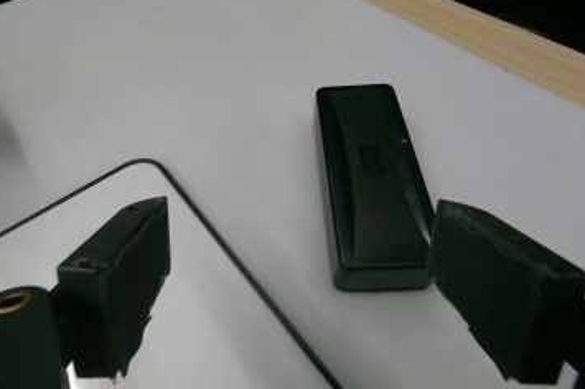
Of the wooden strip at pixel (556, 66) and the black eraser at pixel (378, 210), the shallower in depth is the black eraser.
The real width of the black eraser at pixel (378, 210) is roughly 49 mm.
